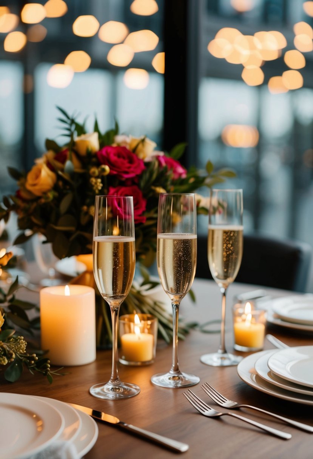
1. How wide must the gripper open to fit around the white pillar candle at (68,324) (m)?
Approx. 0.072 m.
2. Judging by the image, how wide do you think the glass candle holder at (137,339) is (m)?
Approx. 0.049 m.
3. Need to know how long the white pillar candle at (68,324) is before moving on. Use m.
Approx. 0.106 m.
